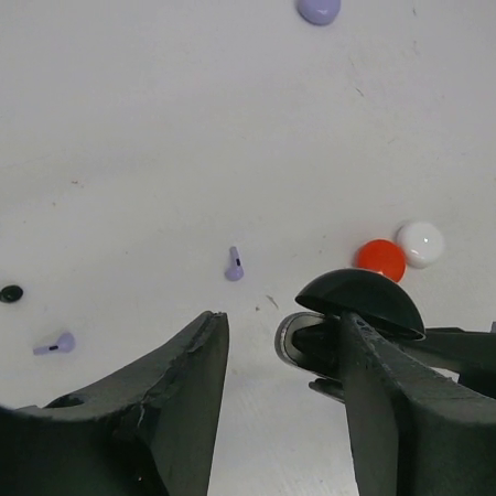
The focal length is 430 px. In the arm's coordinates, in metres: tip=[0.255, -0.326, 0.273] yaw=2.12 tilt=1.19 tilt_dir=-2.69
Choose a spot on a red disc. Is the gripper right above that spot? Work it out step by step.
Red disc: pixel (381, 256)
Where the gripper would land: (276, 324)
Gap right in the image ≈ 0.150 m
Gap up in the image ≈ 0.110 m
Image right, in the arm's axes = (cos(yaw), sin(yaw)) = (cos(2.12), sin(2.12)) = (-0.522, 0.853)
Image up, in the arm's axes = (-sin(yaw), cos(yaw)) = (-0.853, -0.522)
Move = gap right × image right + gap up × image up = 0.150 × (-0.522, 0.853) + 0.110 × (-0.853, -0.522) = (-0.172, 0.071) m
New position = tip + move = (0.255, -0.326) + (-0.172, 0.071) = (0.083, -0.255) m
Length of the move = √((-0.172)² + 0.071²) = 0.186 m
Lined up (within 0.02 m)? 0.186 ≥ 0.02, so no
